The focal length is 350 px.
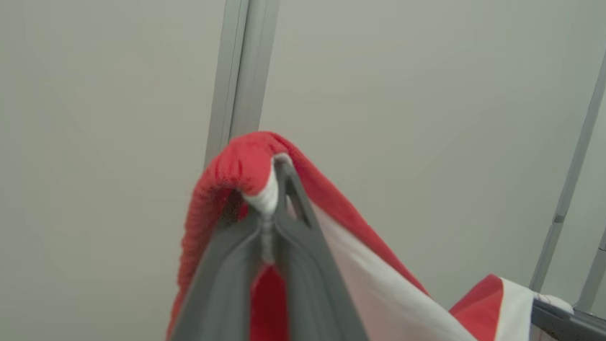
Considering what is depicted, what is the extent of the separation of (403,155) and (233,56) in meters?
0.344

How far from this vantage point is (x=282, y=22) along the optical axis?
17.34 inches

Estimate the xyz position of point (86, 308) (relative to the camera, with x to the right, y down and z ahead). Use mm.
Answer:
(-252, 162, 399)

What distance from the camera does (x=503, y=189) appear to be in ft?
2.710

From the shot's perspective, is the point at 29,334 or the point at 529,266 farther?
the point at 529,266

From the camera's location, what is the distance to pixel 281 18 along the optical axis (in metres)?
0.438

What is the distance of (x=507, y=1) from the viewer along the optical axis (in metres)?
0.663

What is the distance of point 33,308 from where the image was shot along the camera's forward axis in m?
0.367

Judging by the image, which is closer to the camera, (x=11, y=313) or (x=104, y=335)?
(x=11, y=313)

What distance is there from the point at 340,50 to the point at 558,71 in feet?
2.042

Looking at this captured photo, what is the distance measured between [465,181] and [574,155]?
47.4 cm

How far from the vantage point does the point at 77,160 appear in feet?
1.155

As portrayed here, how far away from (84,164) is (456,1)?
609mm

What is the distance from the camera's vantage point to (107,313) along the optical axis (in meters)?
0.414

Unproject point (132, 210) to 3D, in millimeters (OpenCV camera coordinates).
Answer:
(-198, 46, 398)

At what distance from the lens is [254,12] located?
0.417m

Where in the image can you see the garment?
(390, 277)
